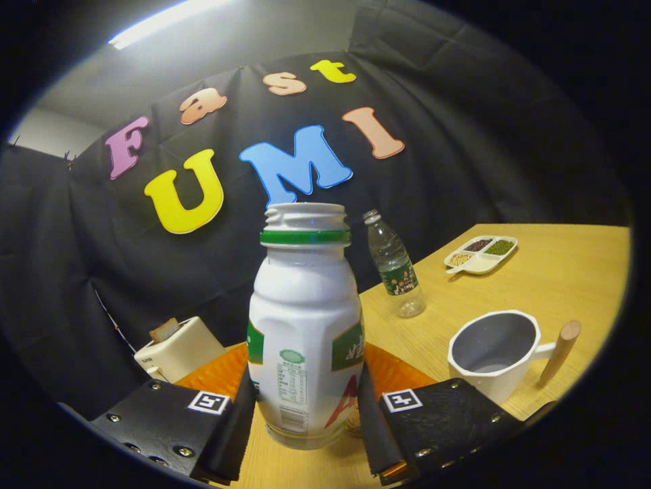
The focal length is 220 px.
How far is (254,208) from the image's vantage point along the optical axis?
722mm

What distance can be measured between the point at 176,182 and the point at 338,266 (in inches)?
33.65

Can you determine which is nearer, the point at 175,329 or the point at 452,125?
the point at 175,329

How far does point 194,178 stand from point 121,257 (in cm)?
46.6

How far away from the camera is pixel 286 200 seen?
0.74m

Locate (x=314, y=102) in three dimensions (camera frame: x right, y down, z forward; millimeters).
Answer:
(-34, -703, 777)

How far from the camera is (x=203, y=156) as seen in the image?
2.284 feet

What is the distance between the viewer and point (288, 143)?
2.475 feet

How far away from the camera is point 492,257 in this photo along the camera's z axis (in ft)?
1.19

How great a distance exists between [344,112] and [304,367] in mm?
1010

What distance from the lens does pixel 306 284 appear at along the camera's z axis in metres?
0.08

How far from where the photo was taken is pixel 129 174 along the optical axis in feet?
2.03

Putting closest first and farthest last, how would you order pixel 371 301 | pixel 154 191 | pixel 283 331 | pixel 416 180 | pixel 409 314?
1. pixel 283 331
2. pixel 409 314
3. pixel 371 301
4. pixel 154 191
5. pixel 416 180

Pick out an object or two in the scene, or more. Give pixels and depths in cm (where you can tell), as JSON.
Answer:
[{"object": "orange coaster", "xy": [395, 372], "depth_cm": 8.9}, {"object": "clear plastic water bottle", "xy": [395, 269]}, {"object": "cream toaster", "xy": [182, 350], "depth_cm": 29.2}, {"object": "white divided dish", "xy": [481, 254], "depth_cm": 40.4}, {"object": "white cup", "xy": [496, 352]}, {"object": "wooden table", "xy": [548, 284]}]

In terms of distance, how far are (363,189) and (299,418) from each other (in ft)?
2.65

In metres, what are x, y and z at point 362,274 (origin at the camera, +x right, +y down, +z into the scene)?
(0.133, 0.119, 0.779)

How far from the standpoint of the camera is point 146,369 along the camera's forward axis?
232 millimetres
